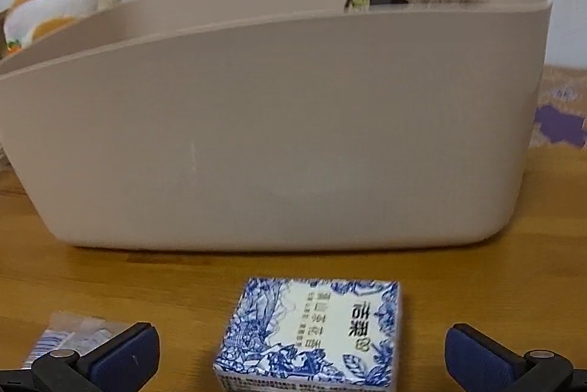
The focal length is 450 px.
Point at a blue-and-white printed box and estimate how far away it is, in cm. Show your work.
Pixel: (311, 342)
Opposite edges: (223, 335), (398, 346)
Apparent size = √((398 − 223)² + (346 − 335)²) = 175 px
Physical size ≈ 6.4 cm
Depth = focal length × physical size / apparent size = 450 × 6.4 / 175 = 16.5 cm
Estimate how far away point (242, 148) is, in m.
0.176
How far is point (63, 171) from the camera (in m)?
0.198
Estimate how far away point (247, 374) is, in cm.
15.1
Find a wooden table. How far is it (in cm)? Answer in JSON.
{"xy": [581, 253], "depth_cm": 20.0}
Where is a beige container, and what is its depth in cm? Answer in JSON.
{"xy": [263, 137], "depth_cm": 17.2}
